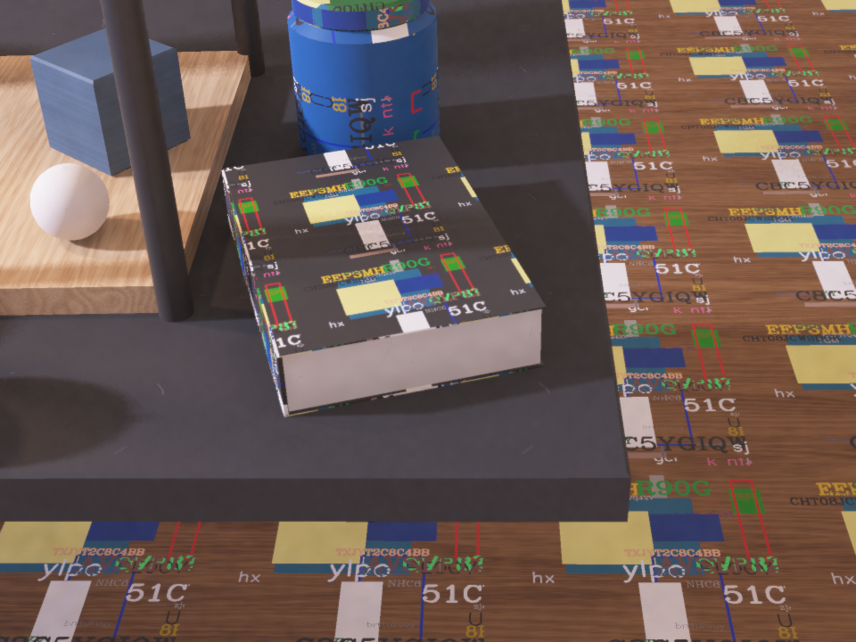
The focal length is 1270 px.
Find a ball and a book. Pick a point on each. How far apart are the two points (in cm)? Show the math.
Ball: pixel (69, 201), depth ≈ 66.3 cm
Book: pixel (377, 275), depth ≈ 61.8 cm
Offset in the image plane ≈ 16.8 cm
Depth offset = 66.3 − 61.8 = 4.5 cm
Straight-line distance = √(offset in the image plane² + depth offset²) = √(16.8² + 4.5²) = 17.4 cm
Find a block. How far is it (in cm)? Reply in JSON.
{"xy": [94, 102], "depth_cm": 72.1}
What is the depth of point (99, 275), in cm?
65.9
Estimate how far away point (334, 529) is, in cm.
151.5
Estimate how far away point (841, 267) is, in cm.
194.9
